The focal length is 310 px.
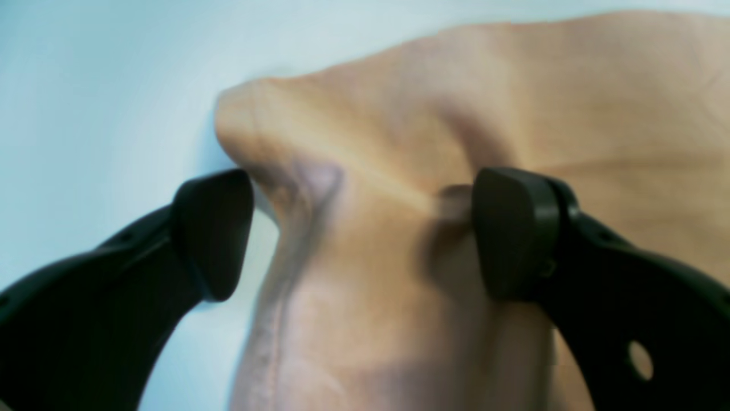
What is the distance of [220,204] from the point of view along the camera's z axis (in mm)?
88

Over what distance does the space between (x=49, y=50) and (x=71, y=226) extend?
0.124 meters

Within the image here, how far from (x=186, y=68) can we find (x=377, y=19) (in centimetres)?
10.0

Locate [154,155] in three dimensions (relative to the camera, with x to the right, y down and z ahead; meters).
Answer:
(-0.099, -0.024, 0.140)

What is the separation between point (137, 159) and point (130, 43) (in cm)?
7.9

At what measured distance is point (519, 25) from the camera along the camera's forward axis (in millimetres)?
135

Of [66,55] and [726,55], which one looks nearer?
[726,55]

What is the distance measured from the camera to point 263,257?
103 mm

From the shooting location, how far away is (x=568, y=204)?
0.235 ft

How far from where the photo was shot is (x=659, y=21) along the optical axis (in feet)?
0.427

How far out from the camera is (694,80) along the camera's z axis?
125mm

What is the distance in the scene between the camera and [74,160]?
144 mm

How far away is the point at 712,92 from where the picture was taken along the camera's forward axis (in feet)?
0.406

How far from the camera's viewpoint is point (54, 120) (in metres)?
0.155

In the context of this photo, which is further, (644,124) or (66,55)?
(66,55)

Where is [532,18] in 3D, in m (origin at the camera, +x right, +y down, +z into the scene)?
(0.072, -0.086, 0.138)

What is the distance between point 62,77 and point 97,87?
2.8 centimetres

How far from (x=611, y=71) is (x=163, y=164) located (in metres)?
0.199

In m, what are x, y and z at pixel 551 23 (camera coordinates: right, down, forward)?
(0.080, -0.082, 0.137)

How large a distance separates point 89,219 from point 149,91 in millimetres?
68
